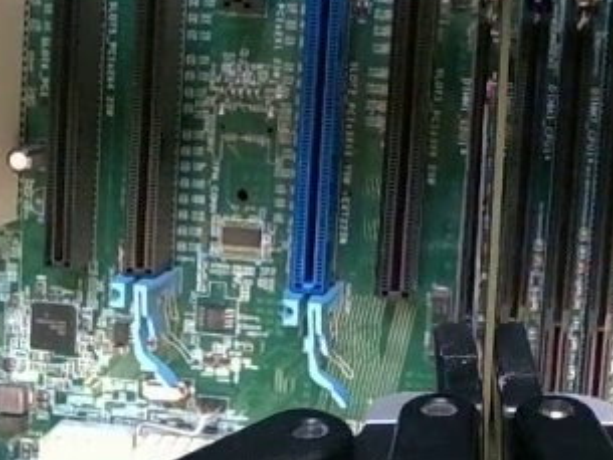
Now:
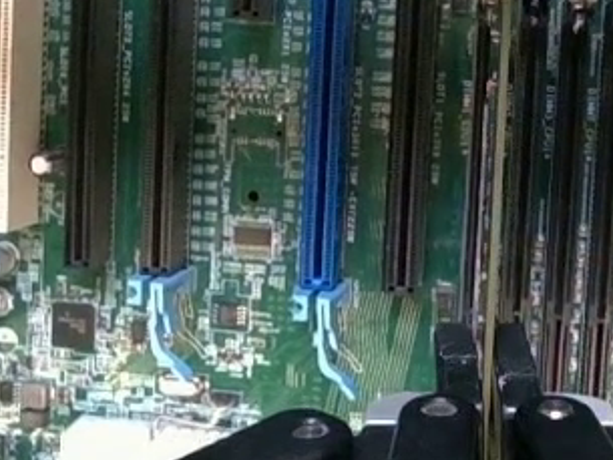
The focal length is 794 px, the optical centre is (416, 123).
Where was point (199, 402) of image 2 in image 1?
[184, 408]
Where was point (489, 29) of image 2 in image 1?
[489, 26]
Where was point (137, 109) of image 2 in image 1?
[122, 103]
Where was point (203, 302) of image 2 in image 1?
[189, 304]
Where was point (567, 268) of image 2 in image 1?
[567, 273]
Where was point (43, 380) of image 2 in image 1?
[21, 383]
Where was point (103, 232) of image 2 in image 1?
[85, 231]
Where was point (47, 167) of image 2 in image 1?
[26, 163]
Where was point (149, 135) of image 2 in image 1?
[134, 131]
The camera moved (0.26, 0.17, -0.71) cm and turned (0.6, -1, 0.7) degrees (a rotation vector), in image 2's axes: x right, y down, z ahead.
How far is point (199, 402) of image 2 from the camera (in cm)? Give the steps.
Match in image 1: (184, 408)
Lens distortion: small
With the camera's turn undone = (184, 408) rotated by (-0.6, 1, -0.7) degrees = (202, 419)
Shift in y = 419 − 402 = 17 px
Pixels from centre = 419 − 123 = 296 px
Depth = (focal length × move down − pixels from centre × move ahead) ÷ shift = (794 × 0.17 − 296 × (-0.71)) ÷ 17 = (134.98 − (-210.16)) ÷ 17 = 345.14 ÷ 17 = 20.3 cm
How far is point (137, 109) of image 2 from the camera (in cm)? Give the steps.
Match in image 1: (122, 103)
Lens distortion: small
With the camera's turn undone = (122, 103) rotated by (-0.6, 1, -0.7) degrees = (138, 115)
Shift in y = 115 − 109 = 6 px, too small to triangulate
Depth ≈ 20.2 cm
